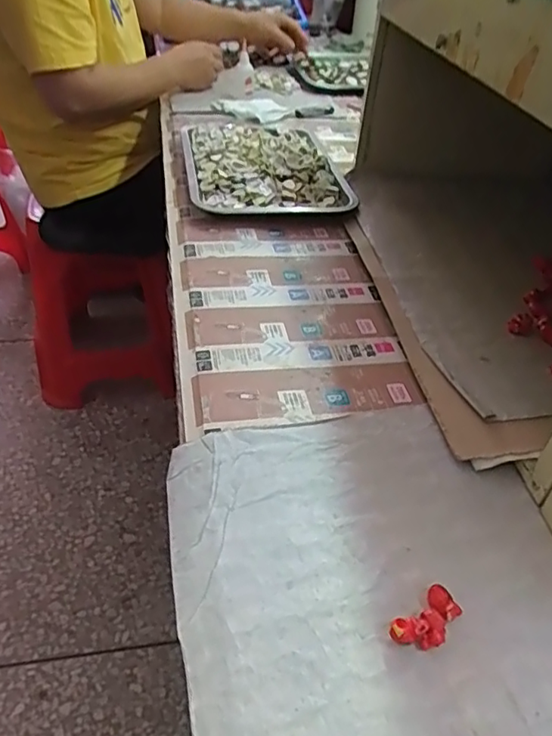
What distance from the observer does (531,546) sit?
0.378 metres

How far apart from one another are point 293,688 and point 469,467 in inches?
8.04

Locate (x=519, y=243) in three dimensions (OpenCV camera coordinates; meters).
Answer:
(0.283, -0.144, 0.664)

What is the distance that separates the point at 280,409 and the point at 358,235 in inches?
11.58

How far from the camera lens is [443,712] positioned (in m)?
0.300

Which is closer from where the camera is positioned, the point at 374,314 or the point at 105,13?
the point at 374,314

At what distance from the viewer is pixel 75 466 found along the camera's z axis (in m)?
1.296

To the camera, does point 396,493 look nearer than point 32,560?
Yes

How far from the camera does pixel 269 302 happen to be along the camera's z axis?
568mm

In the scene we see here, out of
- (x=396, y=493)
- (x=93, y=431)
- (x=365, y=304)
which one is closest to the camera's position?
(x=396, y=493)

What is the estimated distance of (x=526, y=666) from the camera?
321 millimetres

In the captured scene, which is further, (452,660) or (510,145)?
(510,145)

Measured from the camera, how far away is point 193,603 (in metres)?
0.341

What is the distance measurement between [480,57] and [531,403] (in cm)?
28.1

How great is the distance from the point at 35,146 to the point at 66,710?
1170mm

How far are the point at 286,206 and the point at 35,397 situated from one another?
1.044 m

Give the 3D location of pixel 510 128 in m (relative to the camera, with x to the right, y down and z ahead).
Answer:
(0.300, -0.307, 0.734)

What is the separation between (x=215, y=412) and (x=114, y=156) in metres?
0.845

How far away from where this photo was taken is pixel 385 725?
293 mm

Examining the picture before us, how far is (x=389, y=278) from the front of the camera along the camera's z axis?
0.586 m

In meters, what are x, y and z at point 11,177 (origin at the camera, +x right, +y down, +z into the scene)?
(-0.853, -0.614, 1.846)

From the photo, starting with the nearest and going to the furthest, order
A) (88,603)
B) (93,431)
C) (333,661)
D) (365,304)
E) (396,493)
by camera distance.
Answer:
1. (333,661)
2. (396,493)
3. (365,304)
4. (88,603)
5. (93,431)

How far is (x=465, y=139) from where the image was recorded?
0.739m
